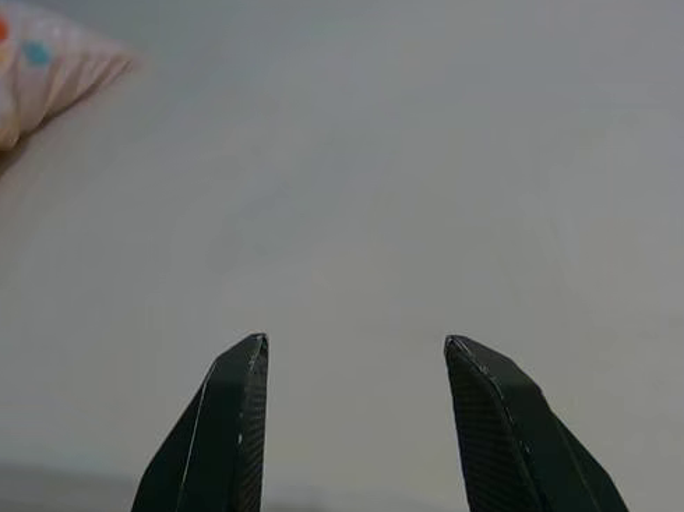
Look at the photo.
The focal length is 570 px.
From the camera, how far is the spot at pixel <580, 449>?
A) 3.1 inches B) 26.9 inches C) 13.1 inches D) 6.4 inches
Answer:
A)
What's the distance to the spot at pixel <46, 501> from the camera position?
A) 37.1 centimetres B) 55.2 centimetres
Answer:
A)
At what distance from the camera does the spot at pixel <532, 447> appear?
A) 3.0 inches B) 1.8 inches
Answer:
A)
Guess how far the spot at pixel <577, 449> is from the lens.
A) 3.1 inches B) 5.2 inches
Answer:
A)
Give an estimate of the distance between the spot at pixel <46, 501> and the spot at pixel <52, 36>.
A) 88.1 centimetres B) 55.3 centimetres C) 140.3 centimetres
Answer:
B)
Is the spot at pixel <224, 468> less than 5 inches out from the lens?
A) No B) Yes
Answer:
B)
